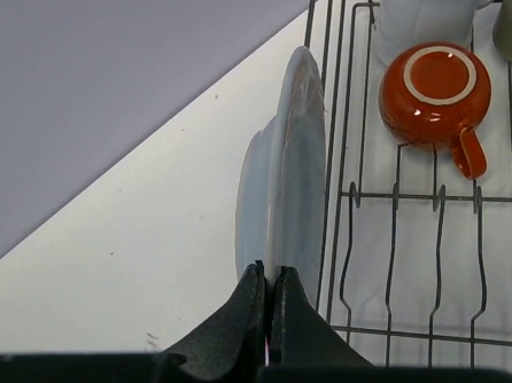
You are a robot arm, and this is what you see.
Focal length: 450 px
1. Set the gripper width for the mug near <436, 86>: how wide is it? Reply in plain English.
The true width of the mug near <436, 86> is 77 mm.
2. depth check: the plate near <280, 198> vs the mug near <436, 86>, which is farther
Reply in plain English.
Comparing the mug near <436, 86> and the plate near <280, 198>, the more distant object is the mug.
